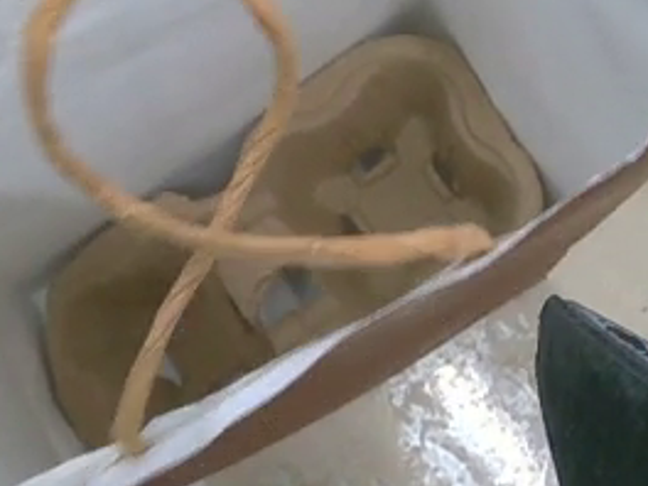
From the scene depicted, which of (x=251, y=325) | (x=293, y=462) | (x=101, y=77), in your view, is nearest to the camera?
(x=101, y=77)

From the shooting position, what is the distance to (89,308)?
388 mm

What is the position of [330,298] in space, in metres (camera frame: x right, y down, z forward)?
(0.002, 0.021, 0.381)

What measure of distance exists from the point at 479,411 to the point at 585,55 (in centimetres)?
19.9

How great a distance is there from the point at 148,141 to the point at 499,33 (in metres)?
0.130

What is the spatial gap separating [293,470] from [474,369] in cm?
9.2

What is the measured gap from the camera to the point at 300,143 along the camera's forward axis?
387mm

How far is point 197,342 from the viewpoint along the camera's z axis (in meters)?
0.386

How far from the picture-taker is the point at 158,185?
393mm

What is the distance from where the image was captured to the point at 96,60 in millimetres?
282

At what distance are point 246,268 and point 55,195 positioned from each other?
8.3 centimetres

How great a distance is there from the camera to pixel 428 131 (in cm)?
39.5

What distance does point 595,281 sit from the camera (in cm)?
44.4

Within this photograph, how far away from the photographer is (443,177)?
0.398 m

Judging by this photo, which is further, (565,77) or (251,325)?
(251,325)

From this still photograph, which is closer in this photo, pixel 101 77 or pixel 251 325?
pixel 101 77

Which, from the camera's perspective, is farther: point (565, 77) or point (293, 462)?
point (293, 462)

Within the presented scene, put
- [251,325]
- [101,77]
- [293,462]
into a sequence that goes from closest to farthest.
[101,77] < [251,325] < [293,462]

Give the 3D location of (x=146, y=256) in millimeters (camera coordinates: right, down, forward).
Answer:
(-72, 5, 384)

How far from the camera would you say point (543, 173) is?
0.361m

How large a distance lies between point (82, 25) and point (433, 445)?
0.253 m

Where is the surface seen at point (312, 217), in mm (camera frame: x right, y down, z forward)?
(-5, -11, 401)

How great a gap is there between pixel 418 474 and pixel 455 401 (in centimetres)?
3.6
